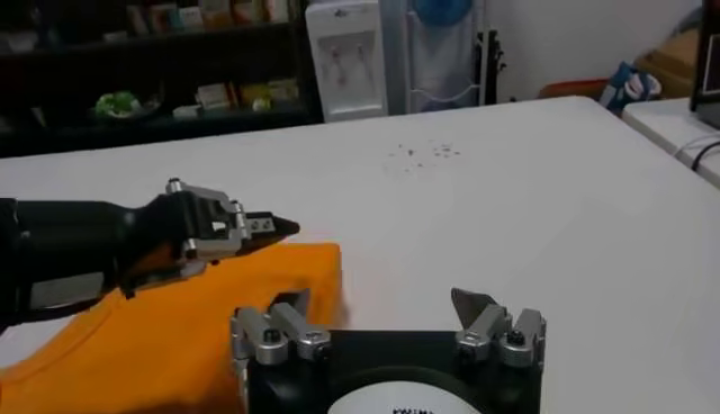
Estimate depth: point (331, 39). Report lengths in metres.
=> Roughly 1.48 m from the viewpoint.
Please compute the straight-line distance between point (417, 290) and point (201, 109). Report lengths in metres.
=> 1.84 m or so.
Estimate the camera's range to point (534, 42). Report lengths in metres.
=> Its depth is about 1.78 m.
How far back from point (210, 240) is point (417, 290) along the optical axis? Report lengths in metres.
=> I'd say 0.16 m.
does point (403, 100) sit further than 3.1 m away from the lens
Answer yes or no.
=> no
